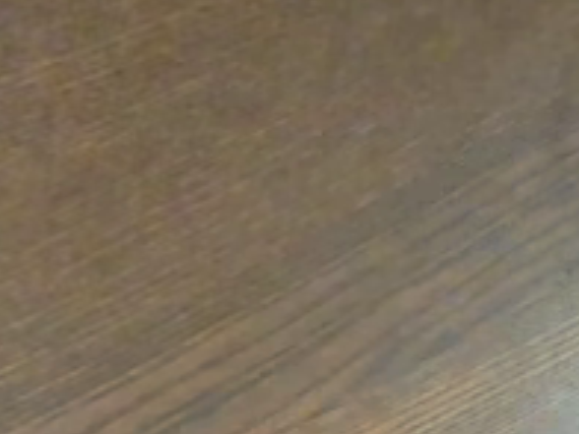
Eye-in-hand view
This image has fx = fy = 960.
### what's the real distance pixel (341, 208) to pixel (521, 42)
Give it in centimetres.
7.3 cm

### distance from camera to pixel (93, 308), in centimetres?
26.4 cm

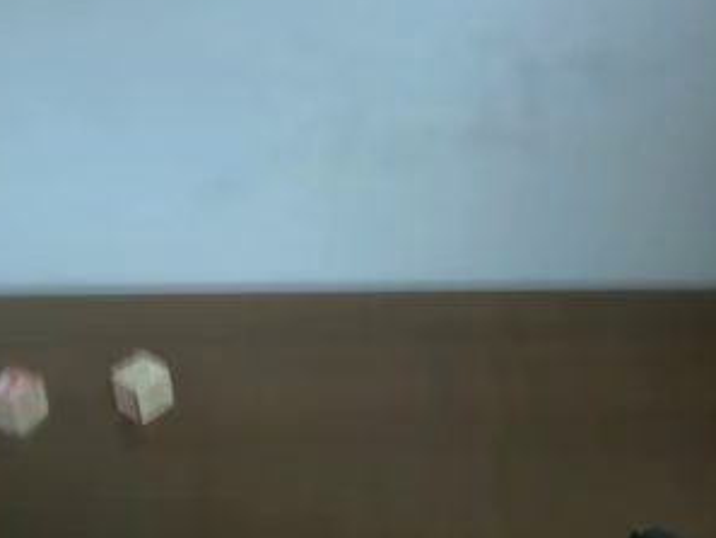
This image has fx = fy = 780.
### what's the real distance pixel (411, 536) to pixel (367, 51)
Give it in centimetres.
33.7 cm

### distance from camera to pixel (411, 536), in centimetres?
45.6 cm

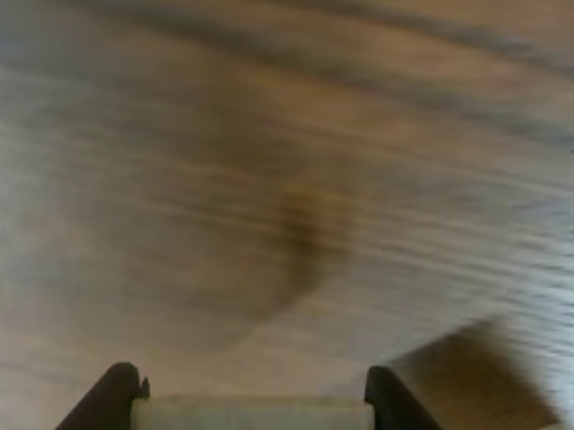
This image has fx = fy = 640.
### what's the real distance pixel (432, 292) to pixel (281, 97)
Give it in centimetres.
4.3 cm

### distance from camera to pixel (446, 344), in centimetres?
11.7 cm

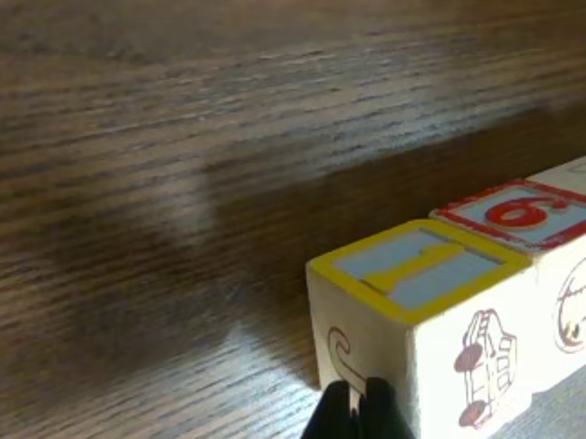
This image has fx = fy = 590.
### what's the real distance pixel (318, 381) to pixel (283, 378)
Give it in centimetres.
0.9 cm

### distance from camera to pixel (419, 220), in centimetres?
11.8 cm

